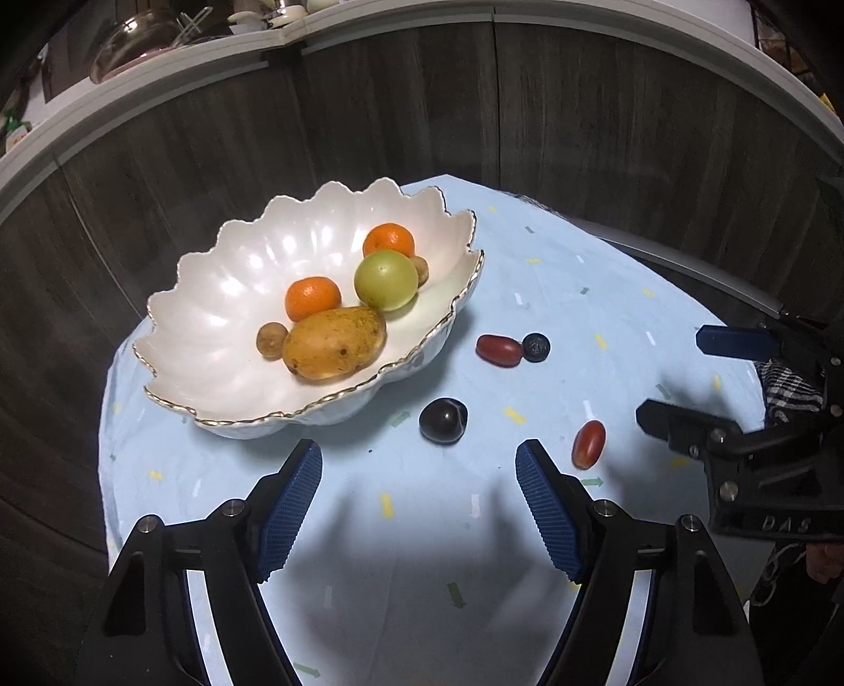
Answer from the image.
Which is further into the scene, the mango at 334,343 or the bowl at 211,327? the bowl
The plum at 443,420 or the cloth at 581,296, which one's closer? the plum
How wide is the plum at 443,420 where the fingers would close on it? Round it. ~0.03m
What's the depth of the grape tomato at 588,445 in this frame? Round it. ~0.16m
